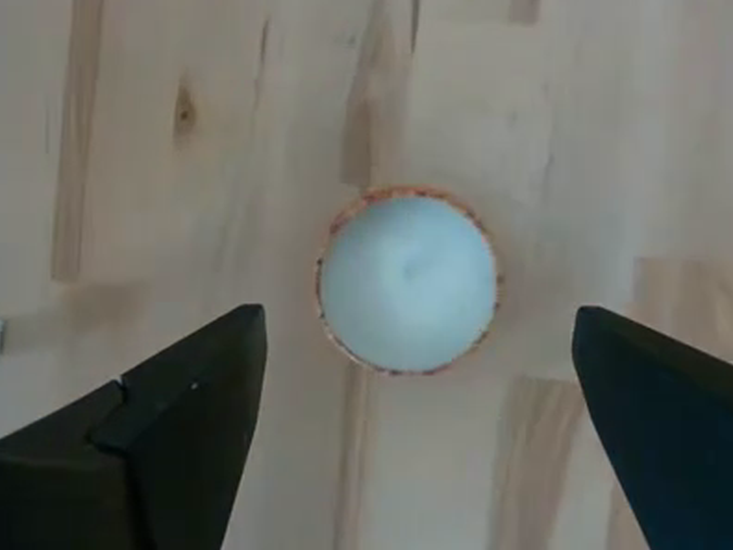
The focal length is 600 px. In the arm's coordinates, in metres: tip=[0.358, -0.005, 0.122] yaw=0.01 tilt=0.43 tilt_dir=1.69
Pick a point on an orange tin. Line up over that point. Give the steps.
Orange tin: pixel (408, 284)
Where the gripper would land: (413, 298)
Gap right in the image ≈ -0.002 m
Gap up in the image ≈ 0.006 m
Image right, in the arm's axes = (cos(yaw), sin(yaw)) = (cos(0.01), sin(0.01)) = (1.000, 0.010)
Image up, in the arm's axes = (-sin(yaw), cos(yaw)) = (-0.010, 1.000)
Move = gap right * image right + gap up * image up = -0.002 * (1.000, 0.010) + 0.006 * (-0.010, 1.000) = (-0.002, 0.006) m
Target = tip + move = (0.358, -0.005) + (-0.002, 0.006) = (0.356, 0.001) m
Length of the move = sqrt((-0.002)^2 + 0.006^2) = 0.006 m
Lined up already (within 0.02 m)? 0.006 < 0.02, so yes
